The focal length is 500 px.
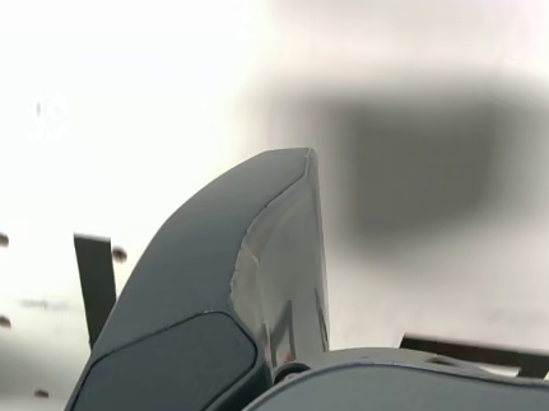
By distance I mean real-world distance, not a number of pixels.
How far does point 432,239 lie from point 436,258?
13mm

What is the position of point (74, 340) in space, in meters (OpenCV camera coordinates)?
(-0.125, 0.084, 0.320)

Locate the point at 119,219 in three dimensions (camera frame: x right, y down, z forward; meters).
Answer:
(-0.080, 0.007, 0.265)

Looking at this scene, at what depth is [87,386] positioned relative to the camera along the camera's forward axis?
0.230ft

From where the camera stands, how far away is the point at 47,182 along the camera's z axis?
0.257 meters

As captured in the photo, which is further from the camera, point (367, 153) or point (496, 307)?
point (496, 307)

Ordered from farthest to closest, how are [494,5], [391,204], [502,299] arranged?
[502,299] > [391,204] > [494,5]

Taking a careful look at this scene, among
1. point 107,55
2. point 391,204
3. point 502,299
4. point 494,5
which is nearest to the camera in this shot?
point 494,5

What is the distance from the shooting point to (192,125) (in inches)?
9.10

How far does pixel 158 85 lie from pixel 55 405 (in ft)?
0.852

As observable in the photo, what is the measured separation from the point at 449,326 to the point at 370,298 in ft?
0.172

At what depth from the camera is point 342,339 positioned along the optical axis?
29.9cm

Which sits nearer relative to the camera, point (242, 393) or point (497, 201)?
point (242, 393)

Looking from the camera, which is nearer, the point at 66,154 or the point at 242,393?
the point at 242,393

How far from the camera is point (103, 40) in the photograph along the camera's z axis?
0.213m

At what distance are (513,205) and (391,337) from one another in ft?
0.359

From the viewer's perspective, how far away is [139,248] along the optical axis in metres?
0.274

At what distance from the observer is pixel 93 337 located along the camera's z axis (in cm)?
31.8

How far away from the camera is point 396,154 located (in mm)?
228

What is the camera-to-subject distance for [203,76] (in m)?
0.218

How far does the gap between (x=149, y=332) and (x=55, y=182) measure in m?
0.205

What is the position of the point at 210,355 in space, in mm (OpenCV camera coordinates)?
(-9, 21, 70)
